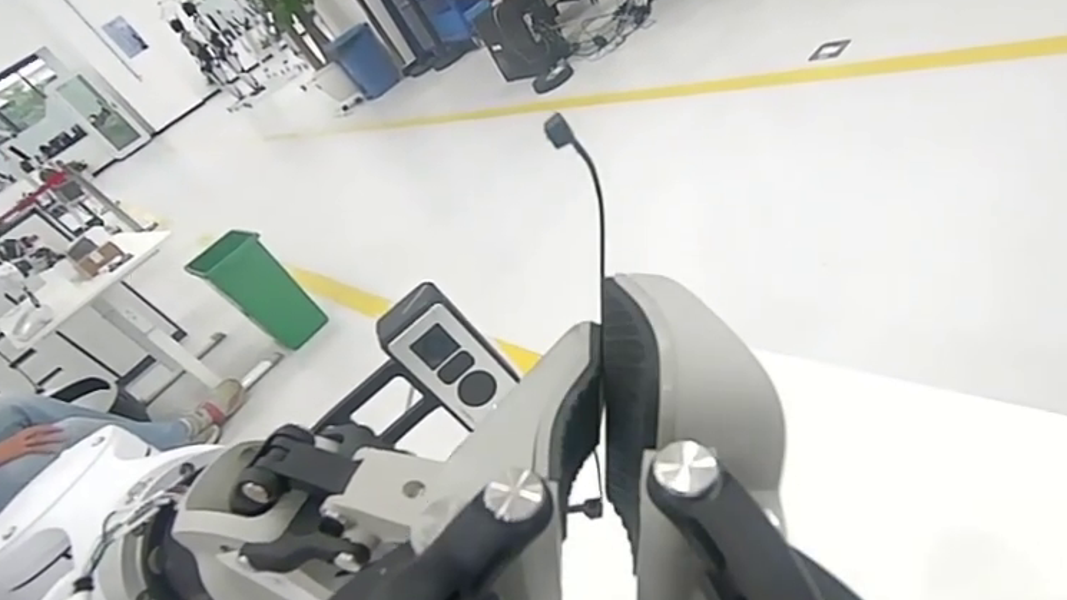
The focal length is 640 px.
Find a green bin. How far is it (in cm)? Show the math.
Position in the image: (239, 268)
Endpoints: (213, 243), (308, 339)
Size in pixels = √((308 - 213)² + (339 - 243)²) = 135 px
True size ≈ 49.0 cm
Depth = focal length × true size / size in pixels = 640 × 49.0 / 135 = 232.3 cm
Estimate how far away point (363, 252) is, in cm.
300.7
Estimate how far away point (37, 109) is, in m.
5.102
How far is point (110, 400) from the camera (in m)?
2.455
